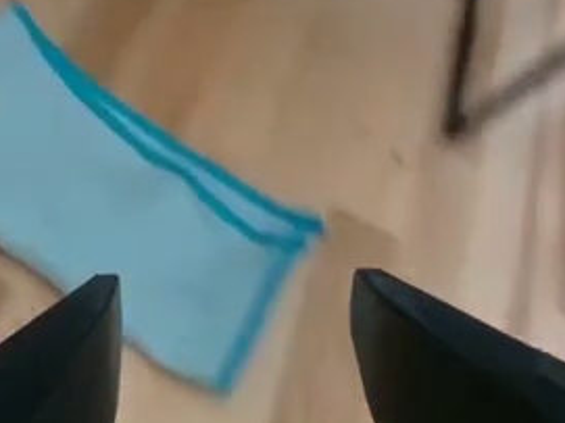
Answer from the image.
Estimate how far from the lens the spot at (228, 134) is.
Approx. 37.4 centimeters.

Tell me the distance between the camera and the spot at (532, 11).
Approx. 54.2 centimeters.

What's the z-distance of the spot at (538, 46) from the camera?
Approx. 52.9 centimeters.

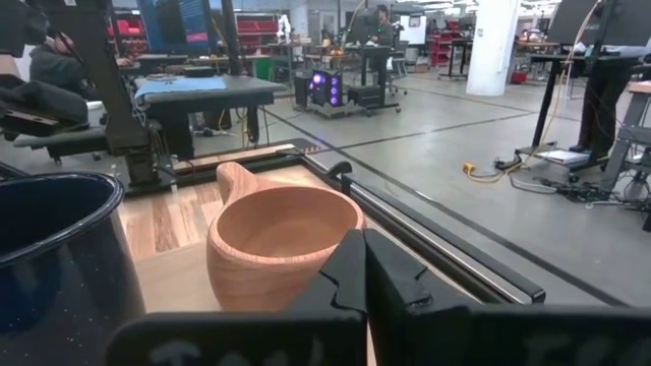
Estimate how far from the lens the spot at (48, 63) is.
Approx. 258.3 centimeters.

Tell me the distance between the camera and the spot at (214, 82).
Approx. 117.5 centimeters.

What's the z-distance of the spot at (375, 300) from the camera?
Approx. 8.2 centimeters.

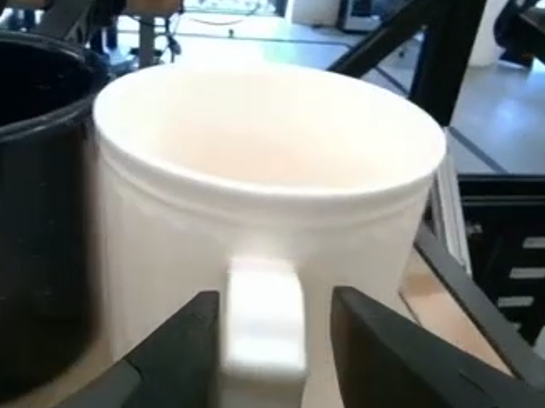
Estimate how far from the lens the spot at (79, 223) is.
Approx. 14.7 centimeters.

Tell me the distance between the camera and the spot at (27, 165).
Approx. 11.9 centimeters.

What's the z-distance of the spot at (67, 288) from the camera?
Approx. 15.2 centimeters.

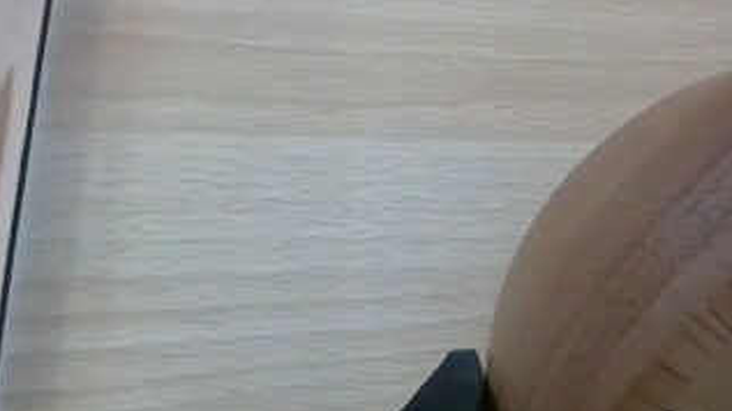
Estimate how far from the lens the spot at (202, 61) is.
Approx. 17.3 centimeters.

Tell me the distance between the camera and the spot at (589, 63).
Approx. 16.7 centimeters.

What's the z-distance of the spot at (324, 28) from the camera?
Approx. 17.4 centimeters.

